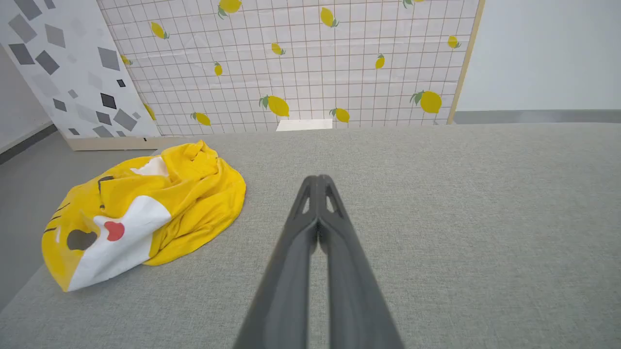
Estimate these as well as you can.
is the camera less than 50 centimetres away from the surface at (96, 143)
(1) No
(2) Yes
1
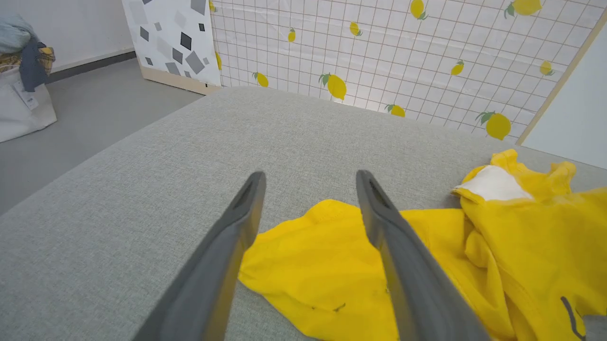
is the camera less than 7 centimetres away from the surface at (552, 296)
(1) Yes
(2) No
2
